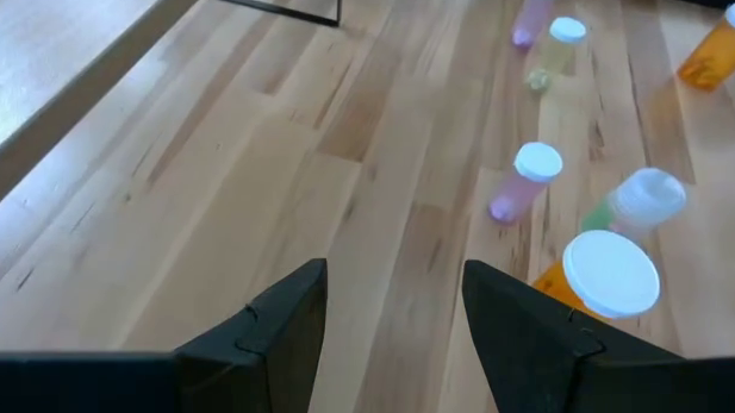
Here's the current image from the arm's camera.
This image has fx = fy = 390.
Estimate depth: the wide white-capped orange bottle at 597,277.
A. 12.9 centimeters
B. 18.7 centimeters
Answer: B
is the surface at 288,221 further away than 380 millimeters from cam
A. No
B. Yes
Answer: A
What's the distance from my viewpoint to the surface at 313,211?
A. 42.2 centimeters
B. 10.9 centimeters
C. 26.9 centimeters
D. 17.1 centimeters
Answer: C
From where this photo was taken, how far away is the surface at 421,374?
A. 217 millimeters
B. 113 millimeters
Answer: A
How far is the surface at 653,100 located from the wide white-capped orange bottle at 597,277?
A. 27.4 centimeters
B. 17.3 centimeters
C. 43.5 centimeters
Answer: A
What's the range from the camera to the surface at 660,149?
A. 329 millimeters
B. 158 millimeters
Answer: A
